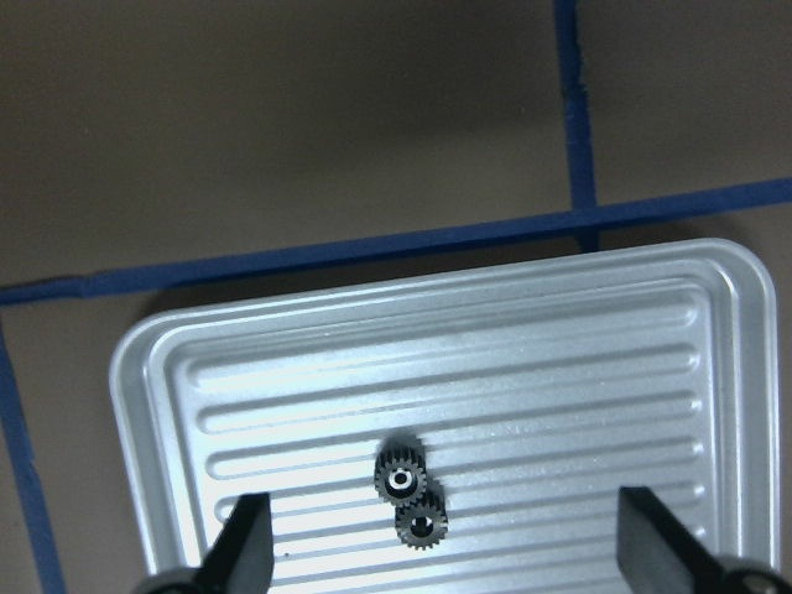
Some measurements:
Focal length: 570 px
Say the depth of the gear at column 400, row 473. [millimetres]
Roughly 235 millimetres.

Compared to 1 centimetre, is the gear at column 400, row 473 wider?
Yes.

